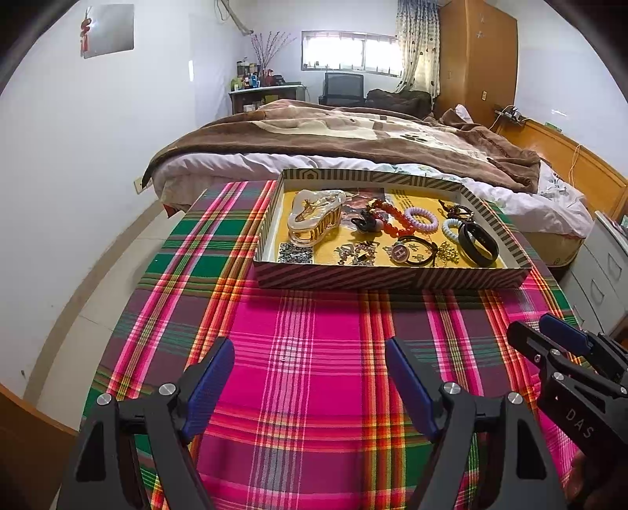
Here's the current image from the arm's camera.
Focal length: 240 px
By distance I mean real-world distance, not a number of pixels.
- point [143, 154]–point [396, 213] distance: 1557 mm
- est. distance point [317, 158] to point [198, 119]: 1636 mm
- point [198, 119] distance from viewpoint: 1539 mm
